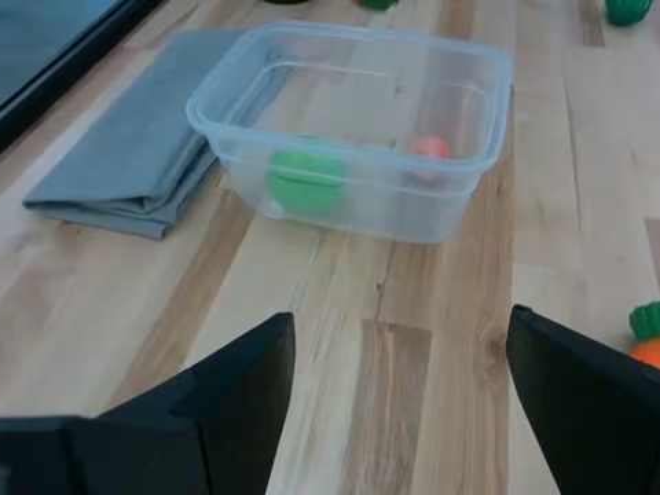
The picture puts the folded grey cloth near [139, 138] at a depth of 36 cm.
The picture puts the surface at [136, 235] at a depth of 31 cm.
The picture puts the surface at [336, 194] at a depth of 26 cm.
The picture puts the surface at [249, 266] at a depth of 29 cm.
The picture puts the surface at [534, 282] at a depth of 27 cm.
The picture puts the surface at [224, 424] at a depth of 7 cm.
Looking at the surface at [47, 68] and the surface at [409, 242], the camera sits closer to the surface at [409, 242].
